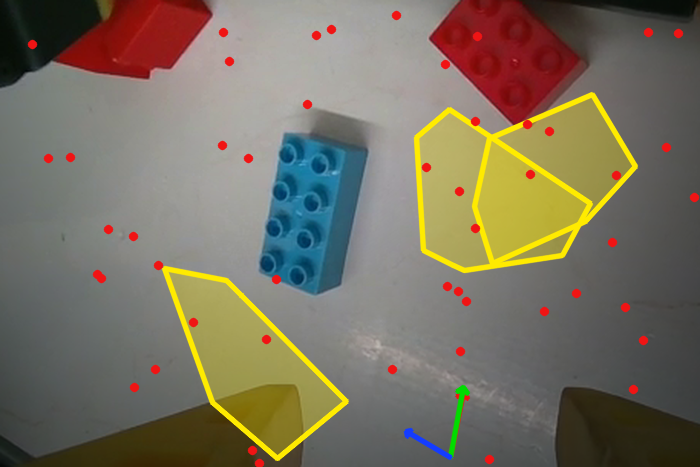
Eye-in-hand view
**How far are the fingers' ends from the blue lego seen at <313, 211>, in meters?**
Around 0.160 m.

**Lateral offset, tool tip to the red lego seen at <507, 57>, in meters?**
Right by 0.027 m.

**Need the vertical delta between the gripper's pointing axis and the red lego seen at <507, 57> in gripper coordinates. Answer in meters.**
Up by 0.022 m.

